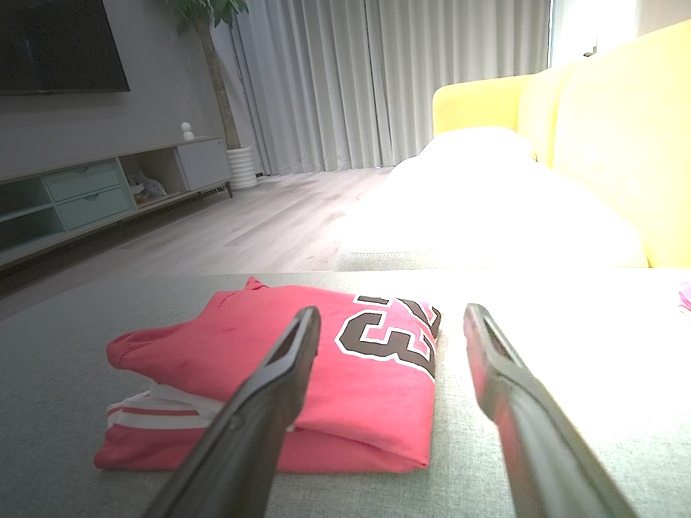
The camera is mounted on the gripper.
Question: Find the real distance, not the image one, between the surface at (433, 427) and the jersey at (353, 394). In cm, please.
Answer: Approximately 5 cm.

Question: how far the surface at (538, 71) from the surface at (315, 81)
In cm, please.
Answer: Straight line: 203 cm.

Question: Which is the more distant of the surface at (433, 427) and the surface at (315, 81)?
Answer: The surface at (315, 81) is further away.

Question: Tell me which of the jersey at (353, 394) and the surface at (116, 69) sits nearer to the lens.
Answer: It's the jersey at (353, 394).

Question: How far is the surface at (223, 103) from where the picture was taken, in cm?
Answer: That's 328 cm.

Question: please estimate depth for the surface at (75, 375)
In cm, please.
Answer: The camera is 33 cm from the surface at (75, 375).

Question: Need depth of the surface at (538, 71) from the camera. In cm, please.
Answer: Approximately 296 cm.

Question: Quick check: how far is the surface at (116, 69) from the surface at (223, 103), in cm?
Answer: My estimate is 90 cm.

